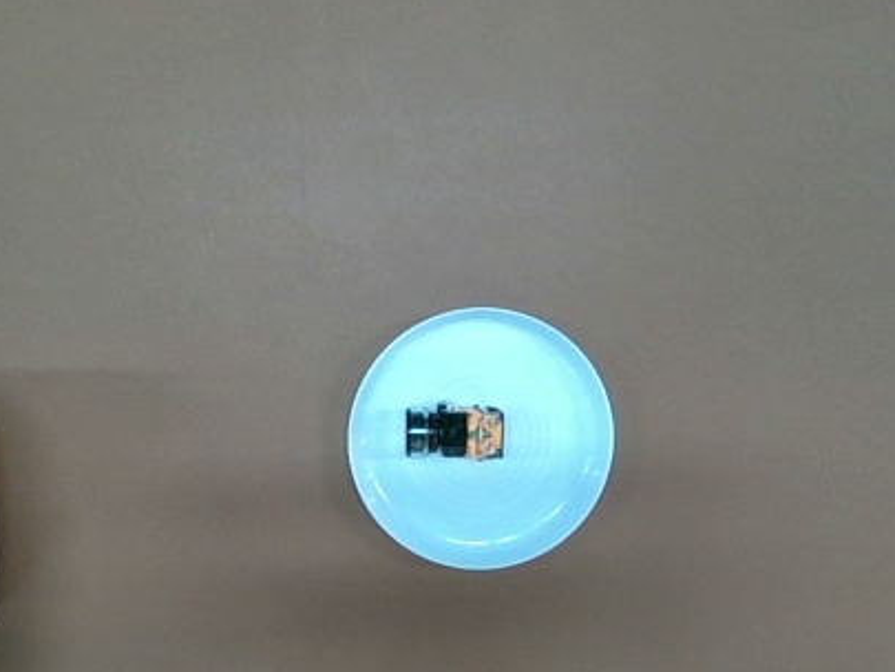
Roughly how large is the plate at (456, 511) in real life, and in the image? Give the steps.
True span ≈ 18.4 cm
Edges: (348, 438), (613, 438)
Span in the image = 613 - 348 = 265 px
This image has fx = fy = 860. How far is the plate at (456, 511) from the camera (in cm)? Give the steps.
Distance = focal length * true span / span in the image = 860 * 18.4 / 265 = 59.7 cm
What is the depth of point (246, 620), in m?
0.63
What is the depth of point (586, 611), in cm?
62.5
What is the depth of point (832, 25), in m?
0.57
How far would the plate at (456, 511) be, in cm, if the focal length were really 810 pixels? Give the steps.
Distance = focal length * true span / span in the image = 810 * 18.4 / 265 = 56.2 cm
